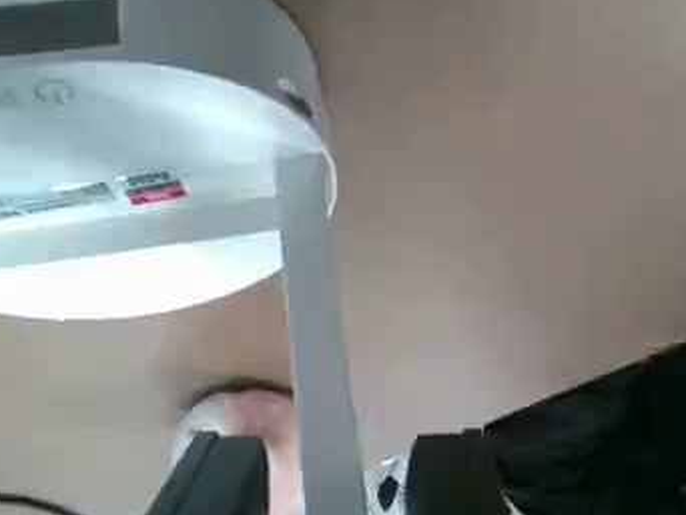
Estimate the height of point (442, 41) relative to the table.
0.000 m.

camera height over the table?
0.149 m.

